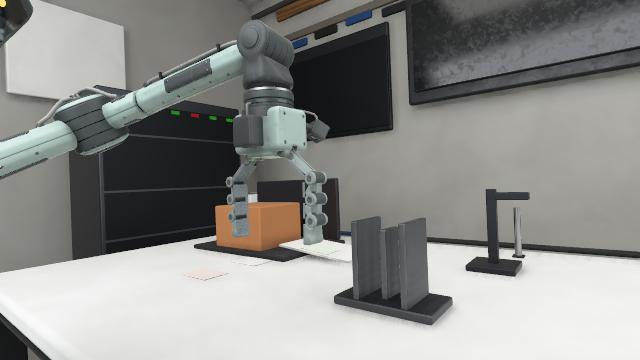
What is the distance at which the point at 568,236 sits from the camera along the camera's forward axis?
5.867 feet

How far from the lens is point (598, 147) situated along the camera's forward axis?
5.599 feet

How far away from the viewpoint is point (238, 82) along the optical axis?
3084 millimetres

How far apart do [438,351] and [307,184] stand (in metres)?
0.334

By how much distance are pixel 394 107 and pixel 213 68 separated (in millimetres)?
2052

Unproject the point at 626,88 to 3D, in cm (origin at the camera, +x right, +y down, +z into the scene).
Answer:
(145.4, -43.4, 163.9)

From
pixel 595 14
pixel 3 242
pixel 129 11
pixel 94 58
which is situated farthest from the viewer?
pixel 129 11

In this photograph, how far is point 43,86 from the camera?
1.939 metres

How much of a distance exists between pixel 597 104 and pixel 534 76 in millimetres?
318

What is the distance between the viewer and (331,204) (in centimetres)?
141.6

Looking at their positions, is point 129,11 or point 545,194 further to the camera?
point 129,11

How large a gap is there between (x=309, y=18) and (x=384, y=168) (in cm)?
140.1

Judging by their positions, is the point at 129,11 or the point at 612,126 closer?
the point at 612,126

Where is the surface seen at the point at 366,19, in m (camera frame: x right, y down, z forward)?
(0.335, -1.155, 2.485)

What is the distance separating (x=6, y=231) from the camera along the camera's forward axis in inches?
71.89

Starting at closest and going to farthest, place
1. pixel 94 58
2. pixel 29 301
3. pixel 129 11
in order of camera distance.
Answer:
1. pixel 29 301
2. pixel 94 58
3. pixel 129 11

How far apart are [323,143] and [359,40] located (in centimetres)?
80.4

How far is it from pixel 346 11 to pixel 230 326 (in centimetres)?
249.1

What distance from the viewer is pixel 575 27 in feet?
5.448

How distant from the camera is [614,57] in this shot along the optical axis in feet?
5.232

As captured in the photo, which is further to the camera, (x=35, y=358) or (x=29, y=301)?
(x=35, y=358)

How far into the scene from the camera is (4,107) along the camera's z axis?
72.30 inches

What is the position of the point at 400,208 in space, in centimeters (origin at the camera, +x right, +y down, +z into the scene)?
(55.0, 19.5, 235.8)
